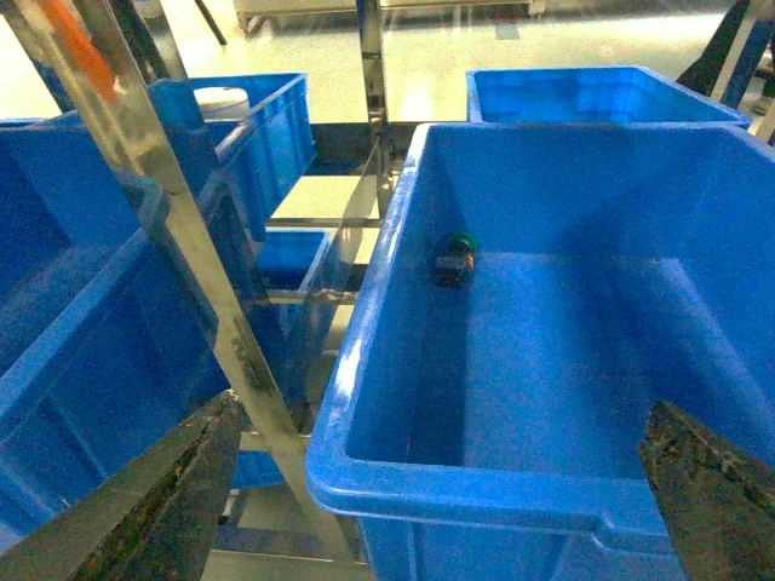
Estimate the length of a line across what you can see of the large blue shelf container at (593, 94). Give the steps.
True span ≈ 34.4 cm
Endpoints: (467, 92), (704, 97)
Apparent span = √((704 − 467)² + (97 − 92)²) = 237 px
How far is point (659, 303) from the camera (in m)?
0.556
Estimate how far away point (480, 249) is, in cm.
64.9
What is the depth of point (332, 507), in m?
0.198
